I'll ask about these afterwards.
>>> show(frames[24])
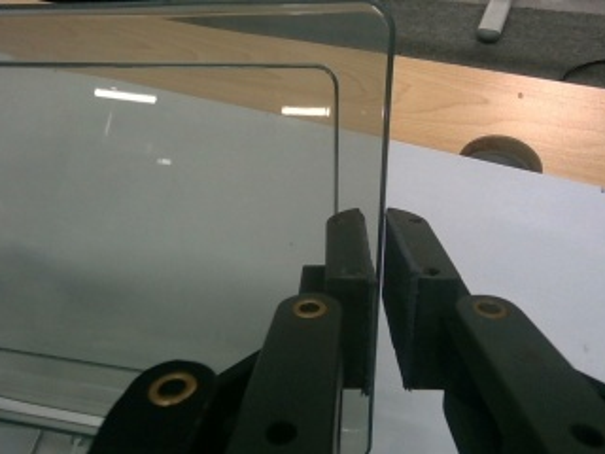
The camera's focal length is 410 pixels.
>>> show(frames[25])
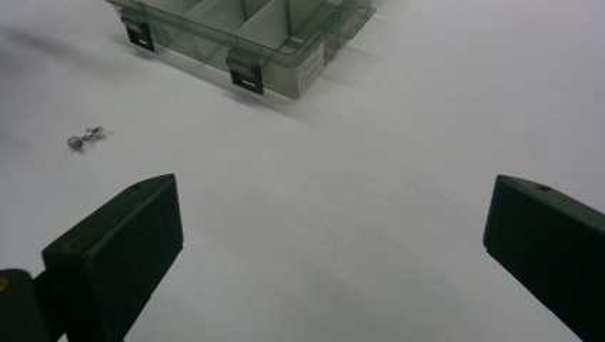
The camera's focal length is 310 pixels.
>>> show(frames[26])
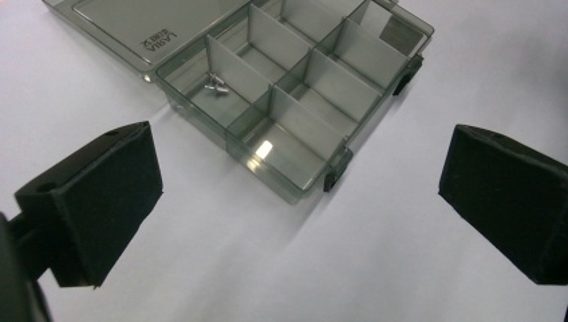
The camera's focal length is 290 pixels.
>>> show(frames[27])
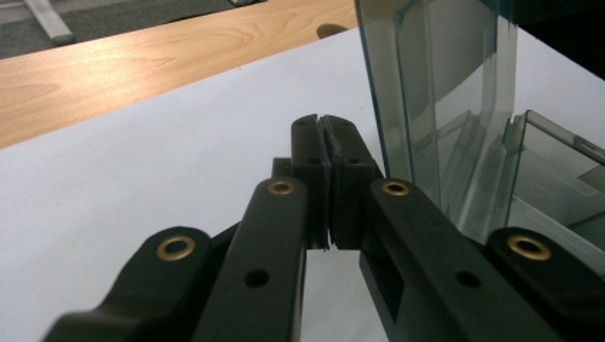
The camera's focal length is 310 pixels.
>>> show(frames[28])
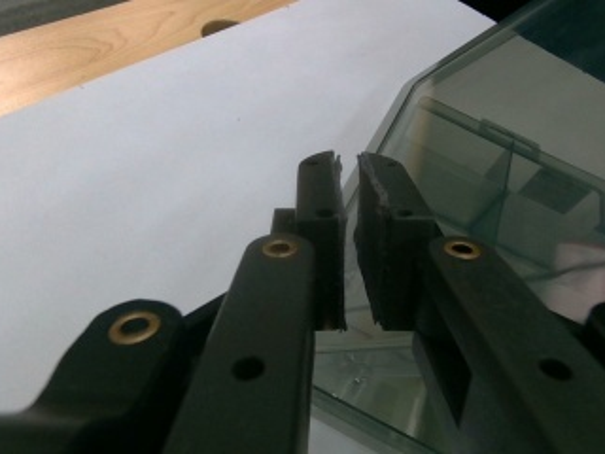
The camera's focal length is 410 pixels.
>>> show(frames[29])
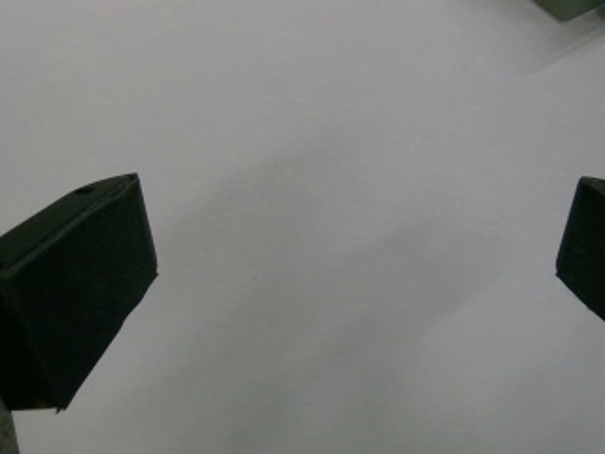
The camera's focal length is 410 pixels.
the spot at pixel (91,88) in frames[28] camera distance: 26.7 centimeters.
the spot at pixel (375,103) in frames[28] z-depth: 31.5 centimeters.
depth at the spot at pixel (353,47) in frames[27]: 29.7 centimeters.
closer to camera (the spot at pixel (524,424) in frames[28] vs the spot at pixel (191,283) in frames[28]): The spot at pixel (524,424) in frames[28].
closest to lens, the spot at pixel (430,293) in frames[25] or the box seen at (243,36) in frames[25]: The spot at pixel (430,293) in frames[25].
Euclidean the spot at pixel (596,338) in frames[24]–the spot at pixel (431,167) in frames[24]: 11.6 centimeters.
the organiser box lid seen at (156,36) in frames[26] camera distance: 23.2 centimeters.
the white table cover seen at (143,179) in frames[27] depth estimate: 17.0 centimeters.
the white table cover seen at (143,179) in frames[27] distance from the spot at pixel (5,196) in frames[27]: 6.0 centimeters.
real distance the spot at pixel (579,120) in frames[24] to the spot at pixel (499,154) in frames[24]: 6.0 centimeters.
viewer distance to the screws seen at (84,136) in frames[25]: 23.1 centimeters.
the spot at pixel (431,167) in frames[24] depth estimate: 23.0 centimeters.
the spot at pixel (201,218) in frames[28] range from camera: 22.4 centimeters.
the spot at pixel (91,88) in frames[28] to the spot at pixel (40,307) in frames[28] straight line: 15.1 centimeters.
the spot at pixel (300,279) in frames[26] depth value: 19.5 centimeters.
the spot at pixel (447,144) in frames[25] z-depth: 20.4 centimeters.
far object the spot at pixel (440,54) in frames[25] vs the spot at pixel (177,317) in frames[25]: The spot at pixel (440,54) in frames[25].
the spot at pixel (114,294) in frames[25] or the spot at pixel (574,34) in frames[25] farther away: The spot at pixel (574,34) in frames[25].
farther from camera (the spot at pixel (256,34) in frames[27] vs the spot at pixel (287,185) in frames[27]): The spot at pixel (256,34) in frames[27].
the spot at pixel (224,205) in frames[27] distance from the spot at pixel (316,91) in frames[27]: 12.3 centimeters.
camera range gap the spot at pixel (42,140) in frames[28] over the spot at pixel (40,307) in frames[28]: 5.3 centimeters.
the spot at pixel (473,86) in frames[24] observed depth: 28.3 centimeters.
